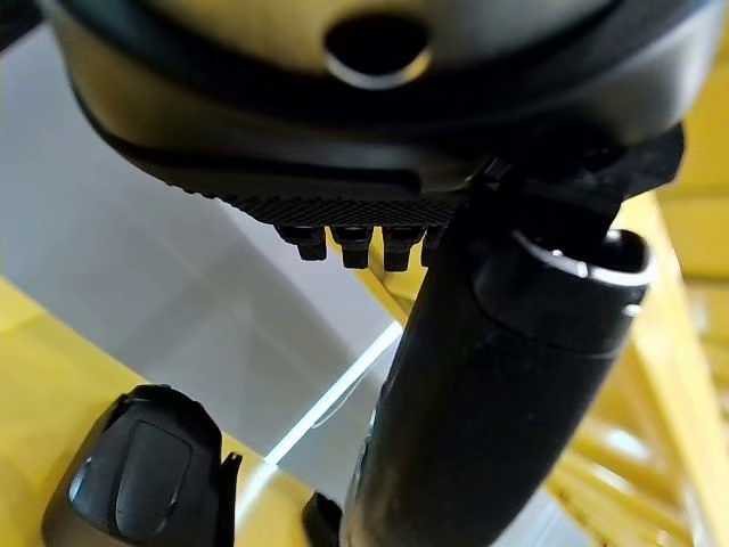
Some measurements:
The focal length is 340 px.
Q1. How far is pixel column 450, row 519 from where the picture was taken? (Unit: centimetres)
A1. approximately 8 cm

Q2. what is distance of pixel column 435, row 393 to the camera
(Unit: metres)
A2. approximately 0.07 m

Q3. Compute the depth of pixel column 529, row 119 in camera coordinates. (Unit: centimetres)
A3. approximately 5 cm

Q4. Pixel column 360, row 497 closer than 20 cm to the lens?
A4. yep

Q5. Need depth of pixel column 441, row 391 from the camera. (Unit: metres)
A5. approximately 0.07 m

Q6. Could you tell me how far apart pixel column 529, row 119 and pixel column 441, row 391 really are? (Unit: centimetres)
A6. approximately 5 cm

